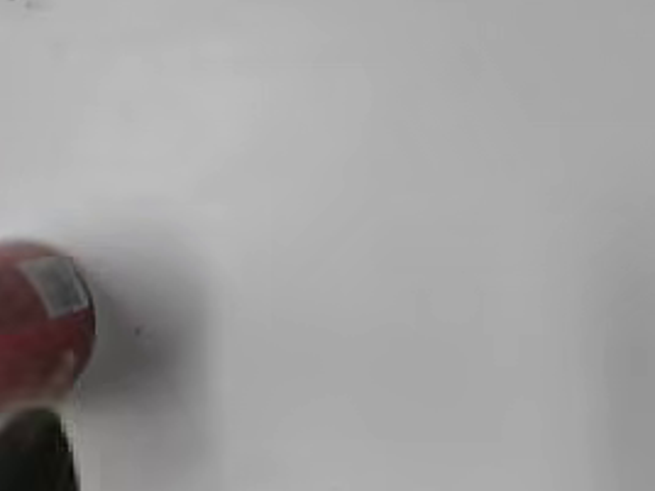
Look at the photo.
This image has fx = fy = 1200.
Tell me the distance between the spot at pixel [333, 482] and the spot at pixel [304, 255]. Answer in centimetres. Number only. 7.3
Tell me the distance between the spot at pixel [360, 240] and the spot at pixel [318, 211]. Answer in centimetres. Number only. 1.6
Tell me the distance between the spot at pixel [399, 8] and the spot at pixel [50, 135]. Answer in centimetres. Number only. 11.9
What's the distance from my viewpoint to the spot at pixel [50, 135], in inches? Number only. 15.4
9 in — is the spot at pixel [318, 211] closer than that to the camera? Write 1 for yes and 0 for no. 0
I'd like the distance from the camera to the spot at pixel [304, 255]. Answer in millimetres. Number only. 381
